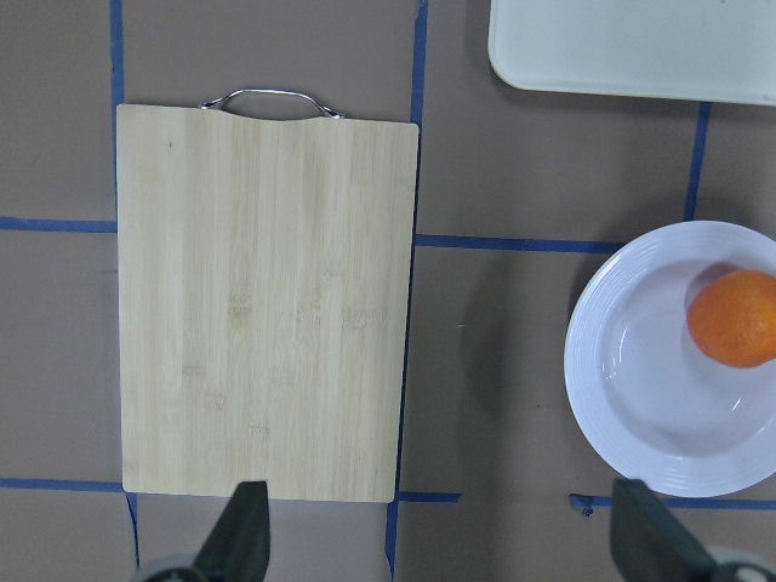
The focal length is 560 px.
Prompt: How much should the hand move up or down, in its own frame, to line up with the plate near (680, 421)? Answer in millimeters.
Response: 98 mm down.

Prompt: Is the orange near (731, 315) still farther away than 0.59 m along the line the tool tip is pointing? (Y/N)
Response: N.

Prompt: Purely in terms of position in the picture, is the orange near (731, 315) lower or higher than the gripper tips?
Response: Higher.

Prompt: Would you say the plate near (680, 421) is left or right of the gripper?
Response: Right.

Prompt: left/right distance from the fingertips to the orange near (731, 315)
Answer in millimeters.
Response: 248 mm to the right.

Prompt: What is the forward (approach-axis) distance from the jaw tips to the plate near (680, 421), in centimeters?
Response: Roughly 34.2 cm.

